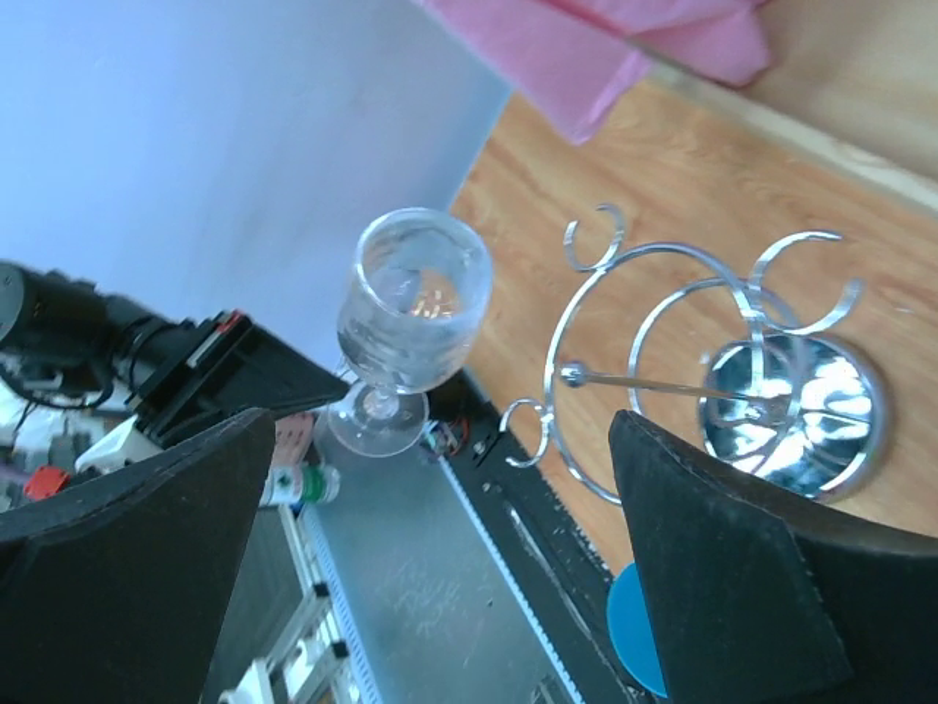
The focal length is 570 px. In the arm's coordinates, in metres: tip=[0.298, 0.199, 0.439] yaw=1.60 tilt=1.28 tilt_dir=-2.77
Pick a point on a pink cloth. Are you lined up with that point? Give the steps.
Pink cloth: pixel (562, 52)
Where the gripper would land if it went straight down: (870, 470)
Offset right in the image ≈ -0.093 m
Offset up in the image ≈ 0.293 m
Image right, in the arm's axes = (cos(yaw), sin(yaw)) = (cos(1.60), sin(1.60)) = (-0.029, 1.000)
Image up, in the arm's axes = (-sin(yaw), cos(yaw)) = (-1.000, -0.029)
Move = offset right × image right + offset up × image up = -0.093 × (-0.029, 1.000) + 0.293 × (-1.000, -0.029) = (-0.290, -0.101) m
Target = tip + move = (0.298, 0.199) + (-0.290, -0.101) = (0.008, 0.098) m
Distance to move = √((-0.290)² + (-0.101)²) = 0.307 m
Lined up (within 0.02 m)? 0.307 ≥ 0.02, so no
